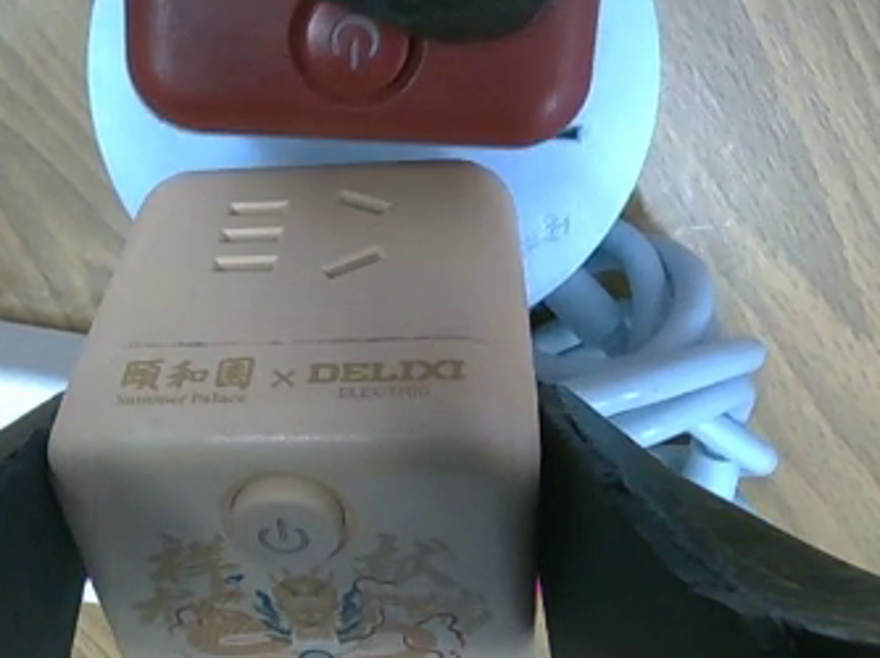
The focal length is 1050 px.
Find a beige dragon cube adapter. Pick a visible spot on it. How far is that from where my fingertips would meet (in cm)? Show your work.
Where the fingertips would meet: pixel (314, 408), depth ≈ 14.9 cm
Beige dragon cube adapter: pixel (296, 435), depth ≈ 11.1 cm
Ahead = object depth - fingertip depth = 11.1 - 14.9 = -3.8 cm
Right of the fingertips ≈ -0.1 cm
Down from the fingertips ≈ -0.2 cm
Total distance = sqrt(ahead^2 + right^2 + down^2) = sqrt((-3.8)^2 + (-0.1)^2 + (-0.2)^2) = 3.8 cm
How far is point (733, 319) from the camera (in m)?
0.230
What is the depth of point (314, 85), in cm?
12.3
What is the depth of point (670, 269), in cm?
20.5
